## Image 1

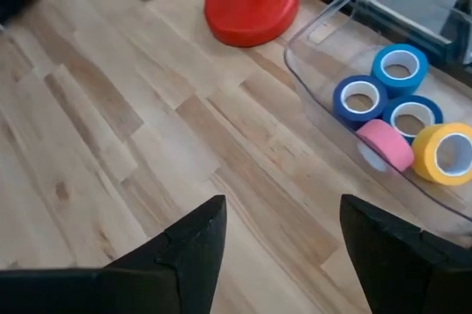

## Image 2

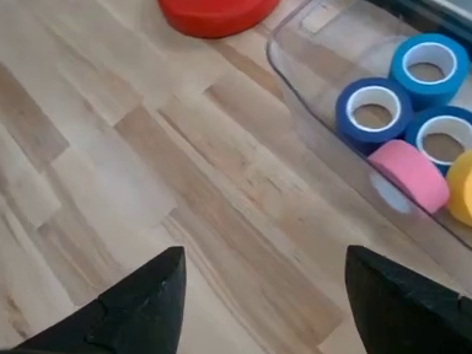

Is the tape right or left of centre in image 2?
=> right
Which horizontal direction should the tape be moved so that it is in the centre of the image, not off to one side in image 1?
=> left
